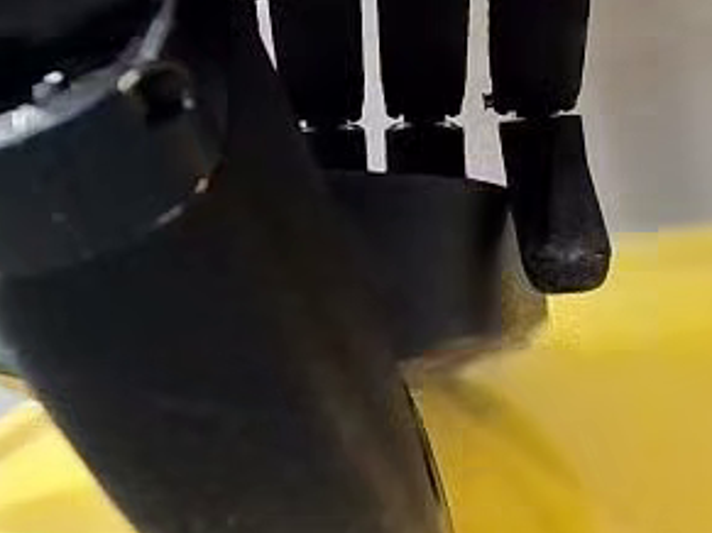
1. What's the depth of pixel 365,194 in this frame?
It's about 3.9 inches away.
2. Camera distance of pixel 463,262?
The depth is 4.3 inches.
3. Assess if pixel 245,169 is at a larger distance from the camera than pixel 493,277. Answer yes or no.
No.
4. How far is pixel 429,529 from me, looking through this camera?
It's 3.6 inches away.
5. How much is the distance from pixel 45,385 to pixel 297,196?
The distance is about 1.0 inches.
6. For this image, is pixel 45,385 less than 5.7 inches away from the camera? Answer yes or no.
Yes.
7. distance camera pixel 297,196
2.6 inches or so.
